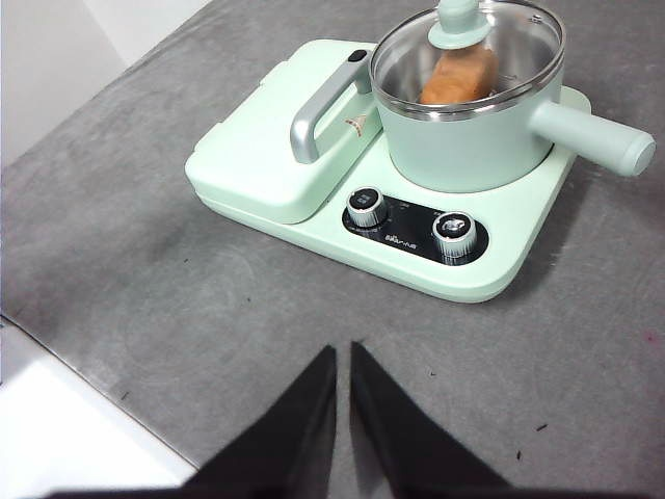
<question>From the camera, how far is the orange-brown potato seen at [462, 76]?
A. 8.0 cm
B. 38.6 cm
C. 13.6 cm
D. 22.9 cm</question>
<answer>B. 38.6 cm</answer>
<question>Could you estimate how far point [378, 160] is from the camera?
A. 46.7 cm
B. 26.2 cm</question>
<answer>A. 46.7 cm</answer>
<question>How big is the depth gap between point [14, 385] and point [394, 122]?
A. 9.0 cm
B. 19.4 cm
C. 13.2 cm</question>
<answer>A. 9.0 cm</answer>
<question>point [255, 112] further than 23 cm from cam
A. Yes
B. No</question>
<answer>A. Yes</answer>
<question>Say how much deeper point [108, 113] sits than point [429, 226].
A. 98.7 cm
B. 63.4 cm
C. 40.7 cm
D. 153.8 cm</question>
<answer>C. 40.7 cm</answer>
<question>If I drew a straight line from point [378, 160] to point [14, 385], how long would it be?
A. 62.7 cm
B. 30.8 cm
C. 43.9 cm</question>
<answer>C. 43.9 cm</answer>
